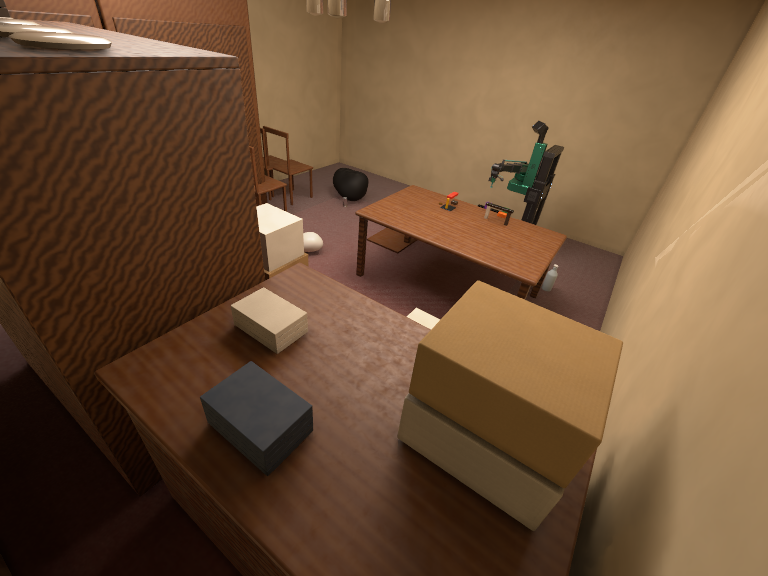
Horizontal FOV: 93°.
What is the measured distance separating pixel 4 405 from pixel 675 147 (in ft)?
20.357

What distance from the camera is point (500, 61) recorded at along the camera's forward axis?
454.8 centimetres

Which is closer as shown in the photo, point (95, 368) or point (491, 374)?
point (491, 374)

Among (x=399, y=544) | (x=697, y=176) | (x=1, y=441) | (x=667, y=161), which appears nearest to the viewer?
(x=399, y=544)

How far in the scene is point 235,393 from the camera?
118.2 cm

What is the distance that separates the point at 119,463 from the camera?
68.71 inches

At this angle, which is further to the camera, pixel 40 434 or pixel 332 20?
pixel 332 20

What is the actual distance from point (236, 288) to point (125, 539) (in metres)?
1.327

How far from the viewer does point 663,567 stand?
73.1 centimetres

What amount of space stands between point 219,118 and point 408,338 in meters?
1.211

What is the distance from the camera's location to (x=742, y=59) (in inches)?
112.57

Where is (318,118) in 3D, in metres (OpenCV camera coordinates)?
(-1.056, -2.733, 5.896)

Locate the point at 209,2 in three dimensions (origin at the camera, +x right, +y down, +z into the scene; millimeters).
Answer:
(-1522, -2490, 3190)

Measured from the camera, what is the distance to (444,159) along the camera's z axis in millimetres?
5539

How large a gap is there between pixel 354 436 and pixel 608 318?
2942 millimetres

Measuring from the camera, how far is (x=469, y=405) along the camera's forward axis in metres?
1.002

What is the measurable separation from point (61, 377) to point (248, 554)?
1.001 meters

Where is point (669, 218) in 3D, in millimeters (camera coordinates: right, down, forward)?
(2066, -503, 2647)

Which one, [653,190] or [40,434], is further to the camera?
[653,190]

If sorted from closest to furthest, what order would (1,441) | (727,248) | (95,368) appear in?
(727,248), (95,368), (1,441)

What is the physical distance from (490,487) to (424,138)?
534.4 centimetres

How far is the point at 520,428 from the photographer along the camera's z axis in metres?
0.931

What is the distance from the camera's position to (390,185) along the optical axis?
6010 millimetres
